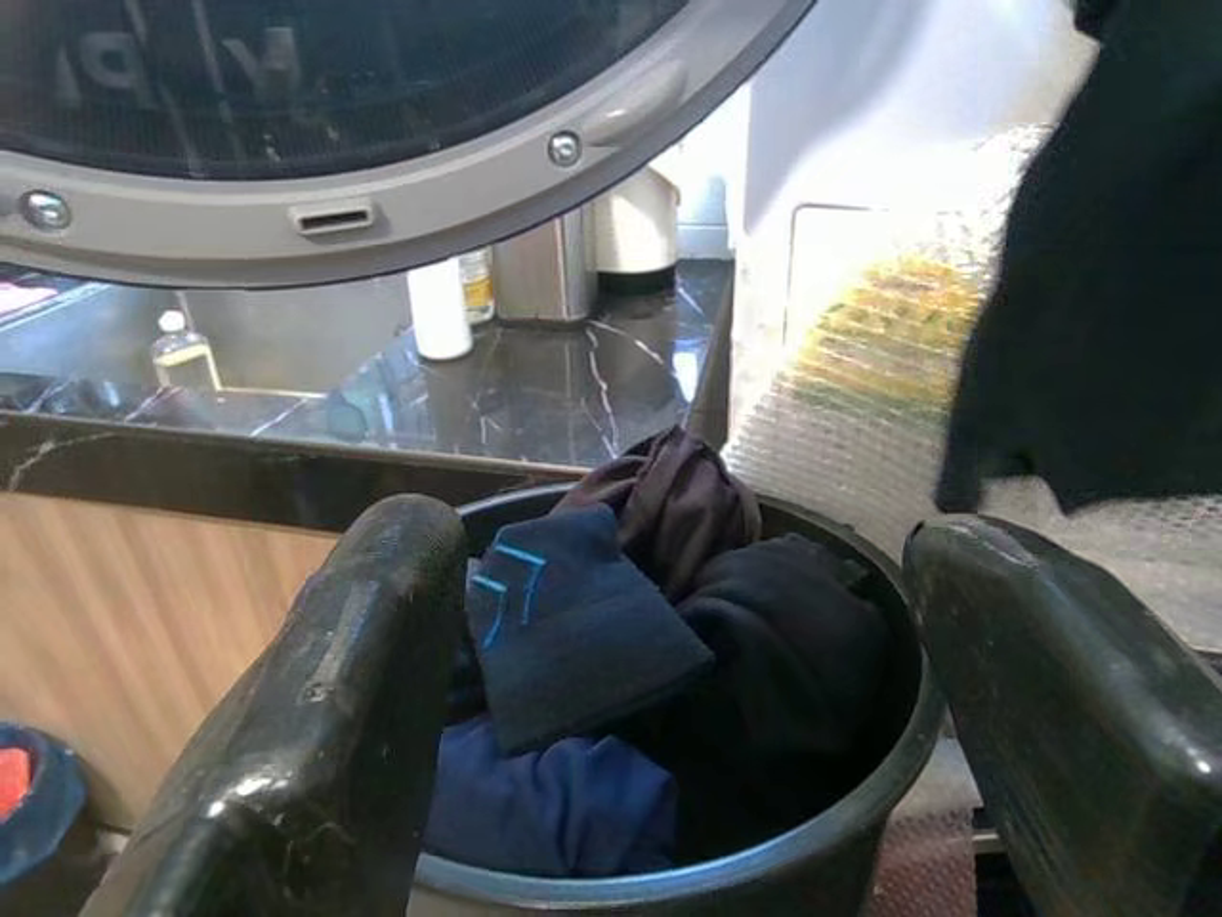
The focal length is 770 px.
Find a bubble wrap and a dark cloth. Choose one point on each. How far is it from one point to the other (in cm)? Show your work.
Bubble wrap: at (842, 438), depth ≈ 35.6 cm
Dark cloth: at (684, 511), depth ≈ 35.0 cm
Gap across the image ≈ 8.1 cm
Depth gap = 35.6 − 35.0 = 0.6 cm
Straight-line distance = √(gap across the image² + depth gap²) = √(8.1² + 0.6²) = 8.1 cm
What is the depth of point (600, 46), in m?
0.20
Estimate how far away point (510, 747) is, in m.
0.24
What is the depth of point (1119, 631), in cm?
6.7
